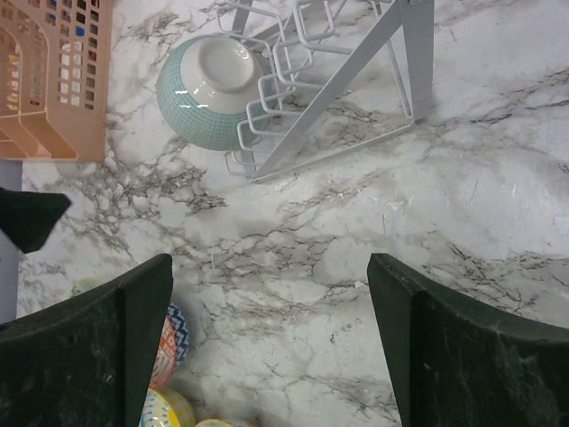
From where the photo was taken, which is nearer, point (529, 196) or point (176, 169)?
point (529, 196)

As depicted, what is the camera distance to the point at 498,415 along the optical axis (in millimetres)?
66

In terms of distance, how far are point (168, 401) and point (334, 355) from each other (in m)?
0.216

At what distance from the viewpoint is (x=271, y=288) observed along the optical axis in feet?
1.343

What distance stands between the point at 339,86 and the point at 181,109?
0.507ft

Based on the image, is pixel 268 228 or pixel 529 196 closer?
pixel 529 196

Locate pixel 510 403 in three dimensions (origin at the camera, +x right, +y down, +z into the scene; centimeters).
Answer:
(4.0, 3.3, 6.1)

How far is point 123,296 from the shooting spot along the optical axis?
0.332 feet

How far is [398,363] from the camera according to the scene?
11.3cm

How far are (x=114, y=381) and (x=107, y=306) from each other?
21mm

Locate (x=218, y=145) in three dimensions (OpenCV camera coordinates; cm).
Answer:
(-6.2, -6.3, 33.3)

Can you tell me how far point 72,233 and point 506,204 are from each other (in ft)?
2.149

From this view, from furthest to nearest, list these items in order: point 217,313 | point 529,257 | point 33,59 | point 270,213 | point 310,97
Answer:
point 33,59, point 217,313, point 270,213, point 310,97, point 529,257

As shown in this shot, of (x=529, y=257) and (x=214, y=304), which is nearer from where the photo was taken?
(x=529, y=257)

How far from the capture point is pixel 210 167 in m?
0.458

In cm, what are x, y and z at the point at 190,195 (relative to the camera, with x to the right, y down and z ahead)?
(-12.6, -2.4, 47.6)

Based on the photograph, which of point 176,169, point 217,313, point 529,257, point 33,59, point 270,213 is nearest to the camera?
point 529,257

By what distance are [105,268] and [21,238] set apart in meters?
0.254

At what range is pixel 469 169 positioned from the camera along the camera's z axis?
304mm

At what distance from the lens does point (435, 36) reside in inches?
12.51

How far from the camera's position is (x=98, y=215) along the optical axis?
0.585 meters

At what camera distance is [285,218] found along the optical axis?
400 mm

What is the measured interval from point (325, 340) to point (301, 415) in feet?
0.304
